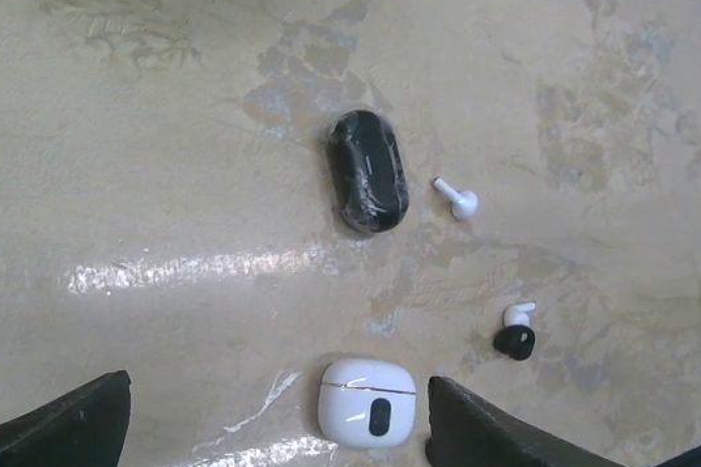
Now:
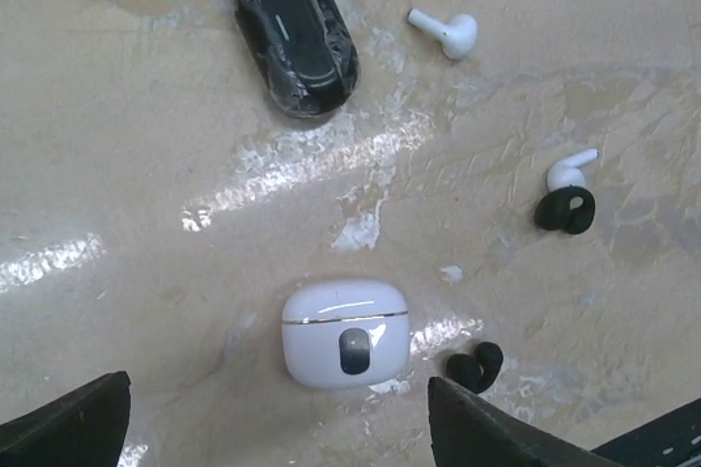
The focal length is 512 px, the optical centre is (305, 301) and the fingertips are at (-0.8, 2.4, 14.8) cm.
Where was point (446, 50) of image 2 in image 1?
[455, 211]
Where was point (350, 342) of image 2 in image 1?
[378, 408]
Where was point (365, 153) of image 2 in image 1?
[393, 268]
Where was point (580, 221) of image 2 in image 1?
[524, 351]
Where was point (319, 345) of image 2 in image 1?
[351, 407]
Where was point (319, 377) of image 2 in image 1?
[347, 434]
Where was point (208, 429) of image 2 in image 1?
out of view
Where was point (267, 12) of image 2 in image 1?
[361, 152]
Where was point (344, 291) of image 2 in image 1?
[376, 367]
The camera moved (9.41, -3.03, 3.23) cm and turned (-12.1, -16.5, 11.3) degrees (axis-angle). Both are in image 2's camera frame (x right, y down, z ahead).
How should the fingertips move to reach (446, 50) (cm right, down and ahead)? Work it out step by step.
Match in image 1: (455, 211)
Lens distortion: small
Corrected for the turn = (455, 211) rotated by (12.1, 16.5, -11.3) degrees = (615, 20)
Parallax in x = 615 - 446 = 169 px
Pixels from centre = 615 - 305 = 310 px
Depth = (focal length * move right - pixels from centre * move ahead) / parallax = (512 * 9.41 - 310 * 3.23) / 169 = (4817.92 - 1001.3) / 169 = 3816.62 / 169 = 22.6 cm
Right of the camera = (x - centre x) * depth / focal length = (446 - 305) * 22.6 / 512 = 6.2 cm
Down from the camera = (y - centre y) * depth / focal length = (50 - 301) * 22.6 / 512 = -11.1 cm
From the fingertips = (right, down, depth) - fingertips = (6.2, -11.1, 22.6) - (-0.8, 2.4, 14.8) = (7.0, -13.5, 7.8) cm
Between the fingers? no
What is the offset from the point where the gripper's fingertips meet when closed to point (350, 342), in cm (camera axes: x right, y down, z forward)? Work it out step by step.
Match in image 1: (378, 408)
Lens distortion: small
Corrected for the turn = (378, 408) rotated by (12.1, 16.5, -11.3) degrees = (547, 270)
Parallax in x = 547 - 350 = 197 px
Pixels from centre = 547 - 305 = 242 px
Depth = (focal length * move right - pixels from centre * move ahead) / parallax = (512 * 9.41 - 242 * 3.23) / 197 = (4817.92 - 781.66) / 197 = 4036.26 / 197 = 20.5 cm
Right of the camera = (x - centre x) * depth / focal length = (350 - 305) * 20.5 / 512 = 1.8 cm
Down from the camera = (y - centre y) * depth / focal length = (342 - 301) * 20.5 / 512 = 1.6 cm
From the fingertips = (right, down, depth) - fingertips = (1.8, 1.6, 20.5) - (-0.8, 2.4, 14.8) = (2.6, -0.8, 5.7) cm
Between the fingers? no
